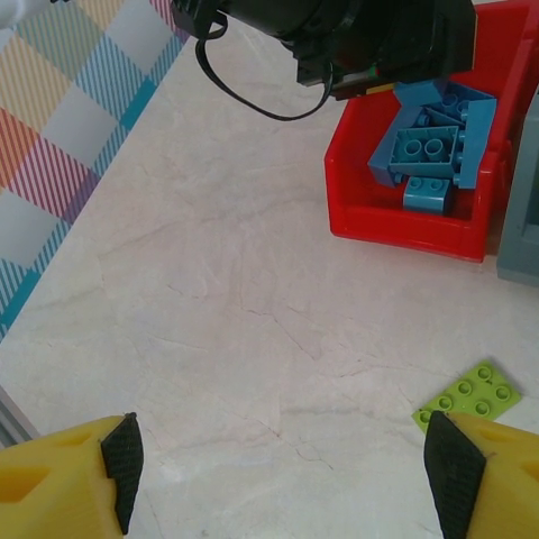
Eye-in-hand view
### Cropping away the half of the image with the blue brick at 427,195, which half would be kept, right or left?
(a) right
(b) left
b

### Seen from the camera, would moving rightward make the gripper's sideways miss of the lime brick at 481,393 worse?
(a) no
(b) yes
a

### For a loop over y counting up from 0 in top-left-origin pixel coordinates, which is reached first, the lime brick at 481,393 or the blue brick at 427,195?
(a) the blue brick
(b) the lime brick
a

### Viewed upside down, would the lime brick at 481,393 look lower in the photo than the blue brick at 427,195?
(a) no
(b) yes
a

